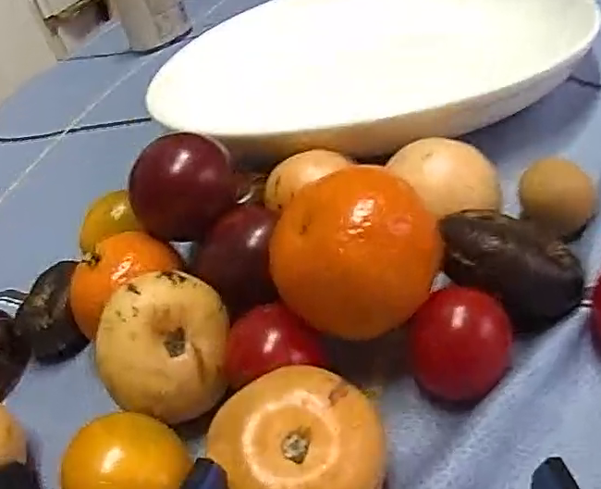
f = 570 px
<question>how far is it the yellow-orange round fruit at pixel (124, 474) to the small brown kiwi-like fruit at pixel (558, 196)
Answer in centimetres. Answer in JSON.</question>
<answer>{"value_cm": 16.1}</answer>
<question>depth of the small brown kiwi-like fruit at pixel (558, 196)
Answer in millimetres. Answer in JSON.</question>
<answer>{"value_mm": 181}</answer>
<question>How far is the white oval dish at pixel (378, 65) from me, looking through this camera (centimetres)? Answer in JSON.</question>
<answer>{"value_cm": 33.0}</answer>
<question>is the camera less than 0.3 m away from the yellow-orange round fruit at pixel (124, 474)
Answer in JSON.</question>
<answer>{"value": true}</answer>
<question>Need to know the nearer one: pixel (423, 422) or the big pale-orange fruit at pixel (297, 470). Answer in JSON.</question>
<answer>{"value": "big pale-orange fruit at pixel (297, 470)"}</answer>
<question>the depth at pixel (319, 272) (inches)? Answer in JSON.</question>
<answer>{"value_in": 5.7}</answer>
